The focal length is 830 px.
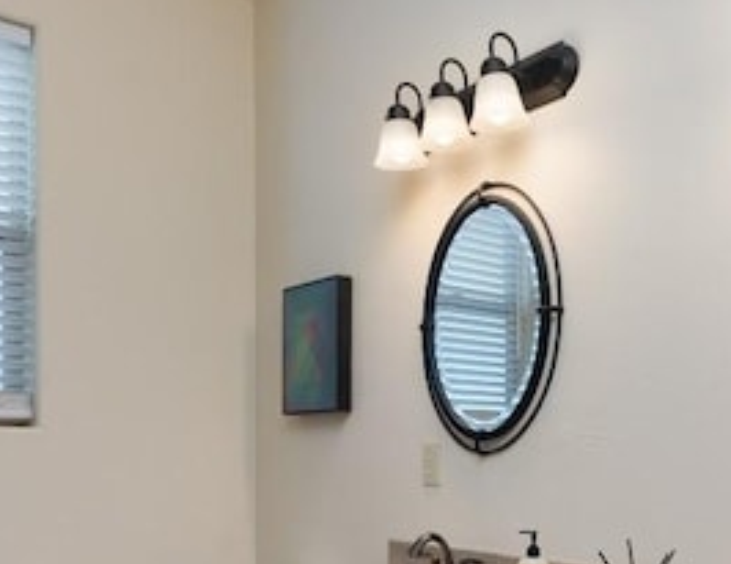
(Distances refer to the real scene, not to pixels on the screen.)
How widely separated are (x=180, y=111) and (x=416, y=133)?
3.29 feet

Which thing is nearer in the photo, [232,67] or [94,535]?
[94,535]

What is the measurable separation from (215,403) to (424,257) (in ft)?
3.14

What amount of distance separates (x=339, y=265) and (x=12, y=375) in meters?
1.03

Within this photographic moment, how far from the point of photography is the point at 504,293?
200 cm

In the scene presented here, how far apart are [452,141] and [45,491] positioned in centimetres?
151

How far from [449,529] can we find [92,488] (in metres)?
1.12

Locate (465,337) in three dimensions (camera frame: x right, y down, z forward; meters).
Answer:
(0.24, 0.15, 2.09)

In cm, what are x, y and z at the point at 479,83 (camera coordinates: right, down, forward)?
(25, -43, 200)

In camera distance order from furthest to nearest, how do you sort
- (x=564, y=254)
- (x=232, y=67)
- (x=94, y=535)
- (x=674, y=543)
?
(x=232, y=67)
(x=94, y=535)
(x=564, y=254)
(x=674, y=543)

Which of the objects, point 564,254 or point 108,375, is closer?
point 564,254

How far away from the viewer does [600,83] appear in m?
1.88

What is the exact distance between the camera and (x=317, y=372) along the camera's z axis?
2.46 m

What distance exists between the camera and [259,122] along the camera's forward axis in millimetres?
2979

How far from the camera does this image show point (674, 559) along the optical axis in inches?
61.9

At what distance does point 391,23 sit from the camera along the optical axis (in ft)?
8.06

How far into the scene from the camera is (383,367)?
231 centimetres

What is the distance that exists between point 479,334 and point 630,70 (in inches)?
25.6

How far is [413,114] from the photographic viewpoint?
2.33m

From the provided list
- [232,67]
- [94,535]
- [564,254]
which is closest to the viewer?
[564,254]

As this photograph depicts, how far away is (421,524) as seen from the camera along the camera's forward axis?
2117mm

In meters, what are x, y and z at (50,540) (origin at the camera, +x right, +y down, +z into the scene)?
(-0.94, 0.77, 2.31)

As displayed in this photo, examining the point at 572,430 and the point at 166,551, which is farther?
the point at 166,551
